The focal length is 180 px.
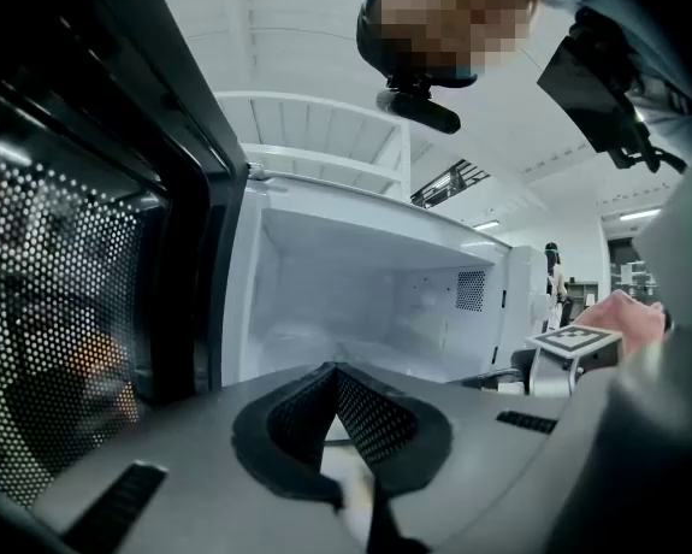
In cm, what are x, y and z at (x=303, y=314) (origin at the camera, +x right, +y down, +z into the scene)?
(-9.1, 8.3, 38.3)

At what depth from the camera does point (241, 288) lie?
0.410 feet

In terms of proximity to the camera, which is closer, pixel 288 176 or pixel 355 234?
pixel 288 176

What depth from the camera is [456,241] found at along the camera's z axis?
0.590 feet

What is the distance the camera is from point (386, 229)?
0.513 ft

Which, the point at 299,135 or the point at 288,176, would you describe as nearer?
the point at 288,176

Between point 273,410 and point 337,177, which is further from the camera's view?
point 337,177

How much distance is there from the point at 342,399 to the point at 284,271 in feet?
1.023

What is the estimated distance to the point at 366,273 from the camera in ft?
1.362

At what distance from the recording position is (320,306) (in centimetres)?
39.2

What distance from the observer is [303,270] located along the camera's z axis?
0.377 meters

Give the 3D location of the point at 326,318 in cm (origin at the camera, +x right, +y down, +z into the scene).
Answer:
(-4.3, 9.3, 39.8)

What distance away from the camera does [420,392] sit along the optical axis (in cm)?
6.6

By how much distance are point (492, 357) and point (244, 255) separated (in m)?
0.314

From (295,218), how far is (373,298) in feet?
1.028

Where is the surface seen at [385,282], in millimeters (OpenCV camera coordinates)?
(95, 13, 430)

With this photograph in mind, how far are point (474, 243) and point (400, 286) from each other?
230mm

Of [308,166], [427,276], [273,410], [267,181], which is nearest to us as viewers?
[273,410]

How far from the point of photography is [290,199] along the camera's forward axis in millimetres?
133

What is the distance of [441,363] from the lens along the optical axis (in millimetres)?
266

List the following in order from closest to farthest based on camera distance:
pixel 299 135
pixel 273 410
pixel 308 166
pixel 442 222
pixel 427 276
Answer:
1. pixel 273 410
2. pixel 442 222
3. pixel 427 276
4. pixel 308 166
5. pixel 299 135

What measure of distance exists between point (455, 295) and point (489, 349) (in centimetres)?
9.3

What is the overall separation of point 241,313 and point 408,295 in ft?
1.075
